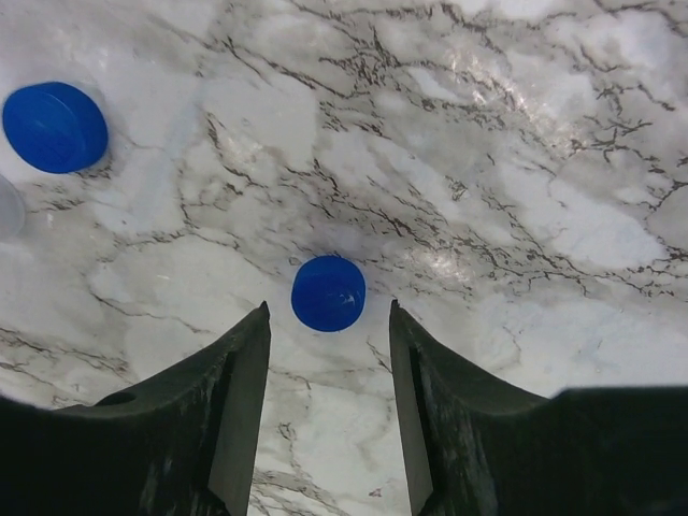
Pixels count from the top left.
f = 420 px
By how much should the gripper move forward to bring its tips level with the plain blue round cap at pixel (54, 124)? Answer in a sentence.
The approach-axis offset between the TCP and the plain blue round cap at pixel (54, 124) is 44 mm.
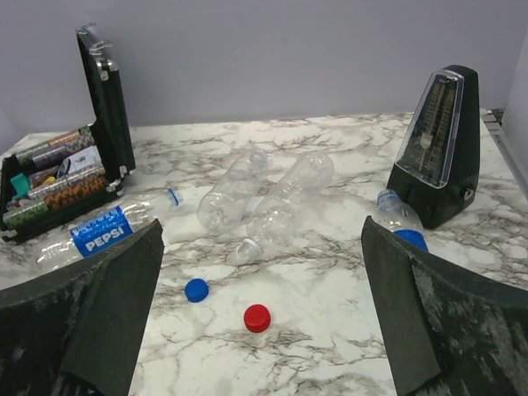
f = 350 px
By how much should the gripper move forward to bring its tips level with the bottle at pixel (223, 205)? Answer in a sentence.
The approach-axis offset between the TCP and the bottle at pixel (223, 205) is 226 mm.
